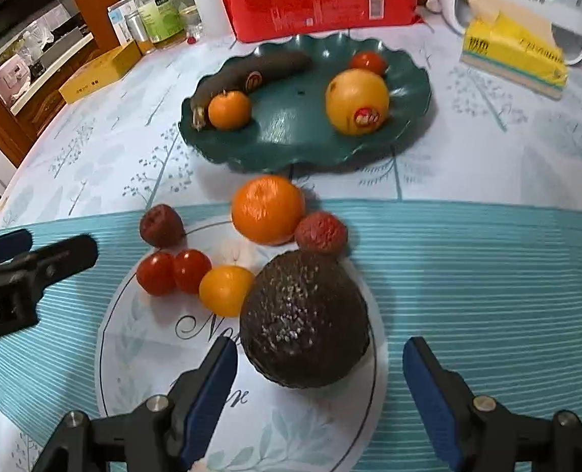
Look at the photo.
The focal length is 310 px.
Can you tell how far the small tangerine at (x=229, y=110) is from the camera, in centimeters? It's roughly 25.3 centimeters from the lens.
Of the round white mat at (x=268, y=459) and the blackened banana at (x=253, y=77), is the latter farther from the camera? Yes
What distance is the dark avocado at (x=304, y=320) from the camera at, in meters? It's about 0.119 meters away.
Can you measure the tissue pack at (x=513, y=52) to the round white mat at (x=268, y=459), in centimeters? That's roughly 43.8 centimeters.
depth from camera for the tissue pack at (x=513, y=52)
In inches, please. About 9.3 inches from the camera.
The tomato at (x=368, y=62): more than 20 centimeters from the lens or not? Yes
